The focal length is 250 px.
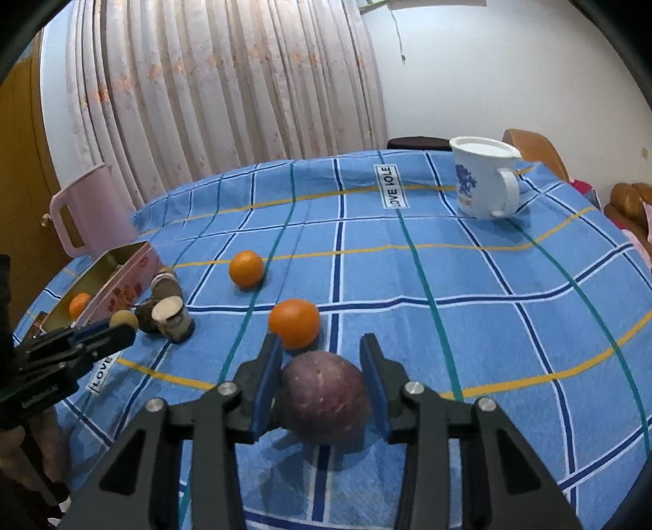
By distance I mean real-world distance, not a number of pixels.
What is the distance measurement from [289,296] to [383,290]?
0.262 feet

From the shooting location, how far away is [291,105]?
4.319ft

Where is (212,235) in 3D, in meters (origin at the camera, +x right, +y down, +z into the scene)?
(-0.162, -0.067, 0.356)

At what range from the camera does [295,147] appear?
4.739 feet

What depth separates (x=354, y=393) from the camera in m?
0.097

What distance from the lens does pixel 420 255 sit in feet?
0.744

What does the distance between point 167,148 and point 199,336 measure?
115.4 centimetres

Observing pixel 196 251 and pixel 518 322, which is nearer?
pixel 518 322

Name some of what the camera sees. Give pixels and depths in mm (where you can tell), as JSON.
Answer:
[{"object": "pink jug", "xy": [90, 212]}, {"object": "purple-brown round fruit", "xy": [324, 396], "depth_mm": 92}, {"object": "white mug", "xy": [485, 179], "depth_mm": 231}]

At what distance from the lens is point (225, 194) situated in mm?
431

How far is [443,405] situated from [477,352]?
3.72 inches

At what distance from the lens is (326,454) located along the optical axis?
107 mm

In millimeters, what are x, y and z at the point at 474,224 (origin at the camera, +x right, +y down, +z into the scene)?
(194, -69, 262)

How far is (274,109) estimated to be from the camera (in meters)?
1.219

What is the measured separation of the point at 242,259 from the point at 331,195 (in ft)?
0.674

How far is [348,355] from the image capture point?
157mm

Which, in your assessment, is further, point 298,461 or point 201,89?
point 201,89

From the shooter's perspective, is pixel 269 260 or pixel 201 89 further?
pixel 201 89
